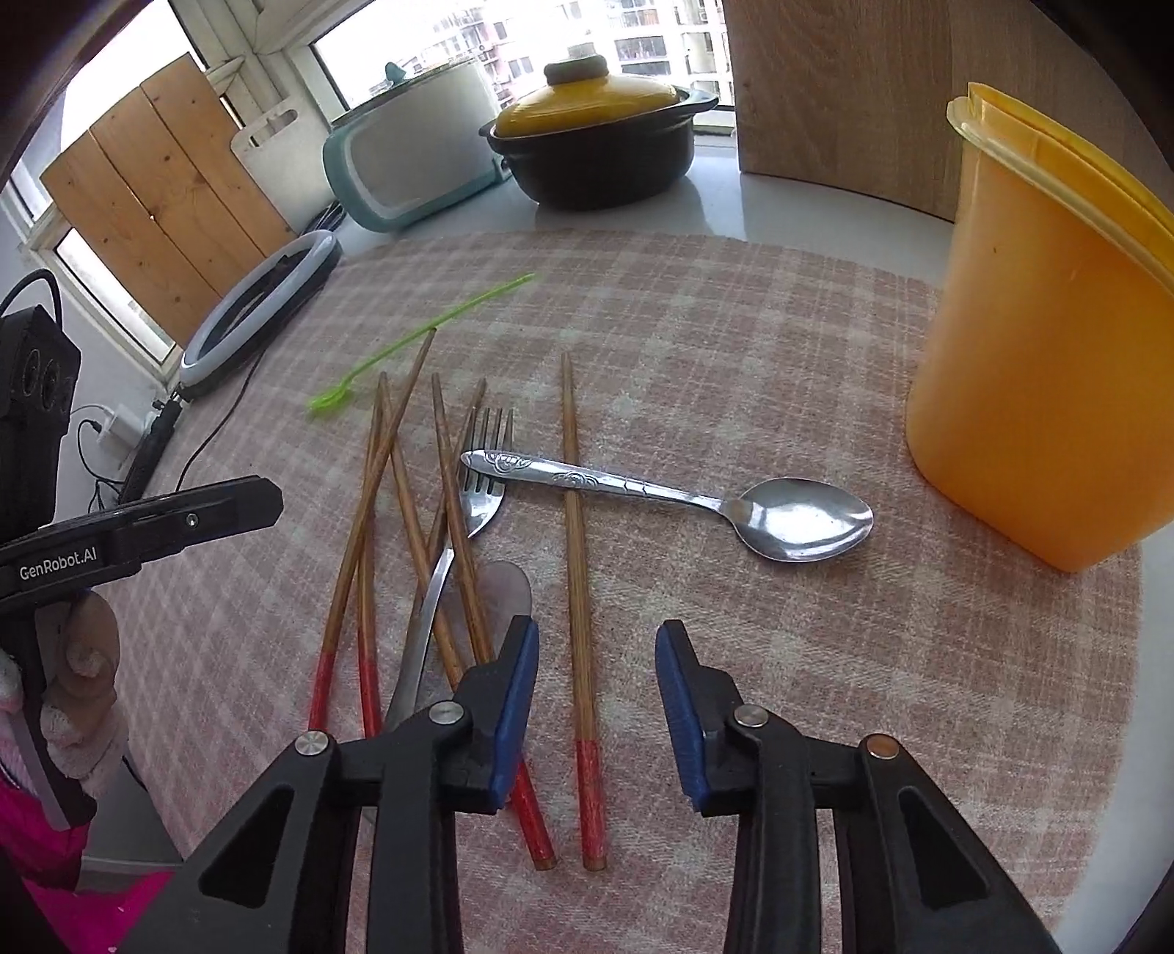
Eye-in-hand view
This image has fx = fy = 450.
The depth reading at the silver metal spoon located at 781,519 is 145mm.
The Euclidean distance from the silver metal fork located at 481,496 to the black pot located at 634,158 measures 255mm.
